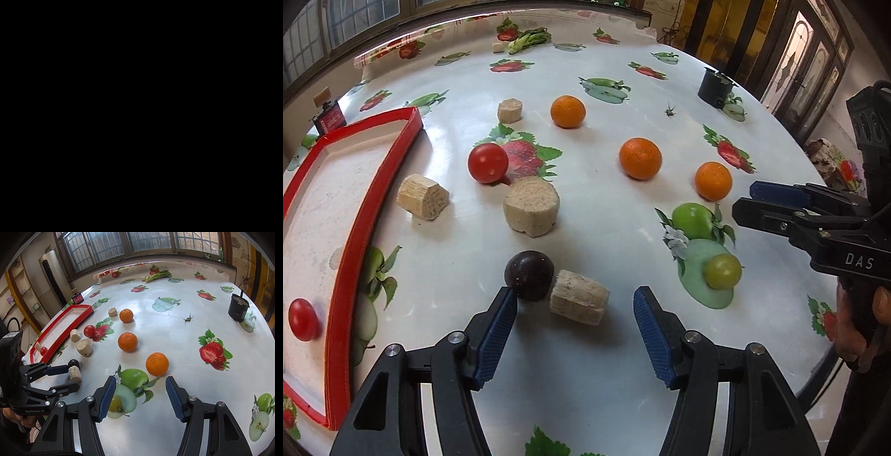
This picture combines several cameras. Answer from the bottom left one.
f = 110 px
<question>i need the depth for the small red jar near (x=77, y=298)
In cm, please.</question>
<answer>Approximately 43 cm.</answer>
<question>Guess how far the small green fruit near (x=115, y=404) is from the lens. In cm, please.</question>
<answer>It's about 13 cm away.</answer>
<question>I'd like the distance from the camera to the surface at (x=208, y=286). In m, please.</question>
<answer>About 0.34 m.</answer>
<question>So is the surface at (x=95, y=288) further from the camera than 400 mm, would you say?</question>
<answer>Yep.</answer>
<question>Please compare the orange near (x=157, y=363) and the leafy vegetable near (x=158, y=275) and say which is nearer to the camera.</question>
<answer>The orange is closer to the camera.</answer>
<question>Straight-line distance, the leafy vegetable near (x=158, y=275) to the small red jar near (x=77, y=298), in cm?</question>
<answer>Just about 43 cm.</answer>
